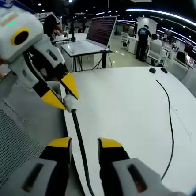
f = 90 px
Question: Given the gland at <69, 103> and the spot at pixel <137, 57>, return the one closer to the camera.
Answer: The gland at <69, 103>

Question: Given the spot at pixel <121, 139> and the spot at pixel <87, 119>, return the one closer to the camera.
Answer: The spot at pixel <121, 139>

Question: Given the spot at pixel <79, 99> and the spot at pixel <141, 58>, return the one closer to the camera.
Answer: The spot at pixel <79, 99>

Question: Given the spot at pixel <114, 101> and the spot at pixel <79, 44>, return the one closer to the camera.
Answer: The spot at pixel <114, 101>

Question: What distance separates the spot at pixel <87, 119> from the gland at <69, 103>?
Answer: About 20.7 cm

